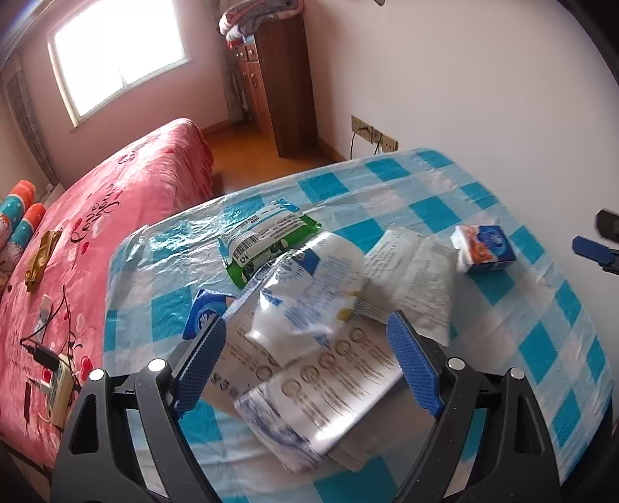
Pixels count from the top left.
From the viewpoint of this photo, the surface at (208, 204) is 12.6 inches away.
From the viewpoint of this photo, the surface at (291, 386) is 4.7 inches away.
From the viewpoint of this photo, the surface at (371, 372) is 4.9 inches away.
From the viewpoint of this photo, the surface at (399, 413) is 5.6 inches away.
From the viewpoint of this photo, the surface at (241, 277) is 8.7 inches away.
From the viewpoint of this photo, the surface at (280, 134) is 55.4 inches away.
